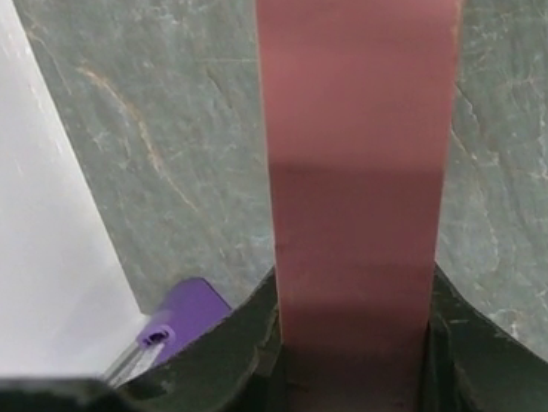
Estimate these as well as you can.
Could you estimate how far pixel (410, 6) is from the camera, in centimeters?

6.1cm.

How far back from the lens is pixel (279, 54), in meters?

0.066m.

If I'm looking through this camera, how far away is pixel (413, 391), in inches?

3.9in.

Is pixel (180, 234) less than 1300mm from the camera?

Yep.

